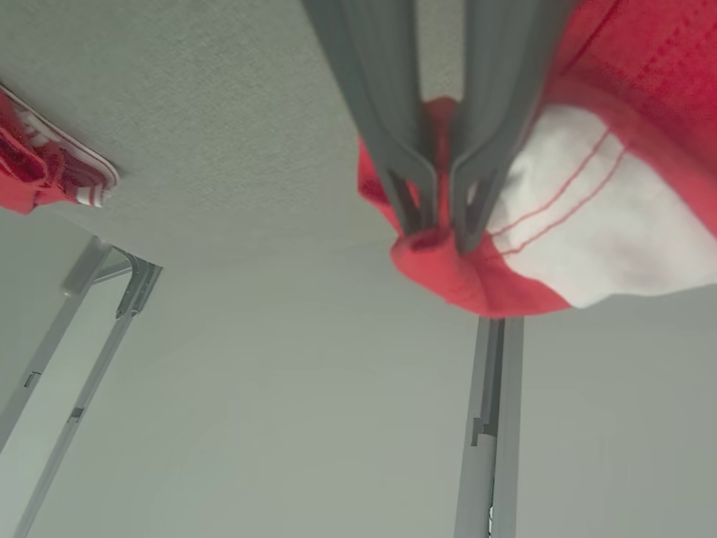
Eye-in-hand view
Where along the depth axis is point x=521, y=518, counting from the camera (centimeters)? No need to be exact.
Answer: About 46cm
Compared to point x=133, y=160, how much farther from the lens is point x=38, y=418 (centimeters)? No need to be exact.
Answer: About 65cm
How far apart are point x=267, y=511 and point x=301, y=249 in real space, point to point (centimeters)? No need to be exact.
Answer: About 41cm
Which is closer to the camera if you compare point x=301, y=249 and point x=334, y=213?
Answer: Point x=334, y=213
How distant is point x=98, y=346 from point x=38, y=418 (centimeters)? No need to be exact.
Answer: About 19cm
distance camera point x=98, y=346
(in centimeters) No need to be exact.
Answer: About 119cm
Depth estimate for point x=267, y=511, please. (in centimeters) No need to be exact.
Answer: About 67cm
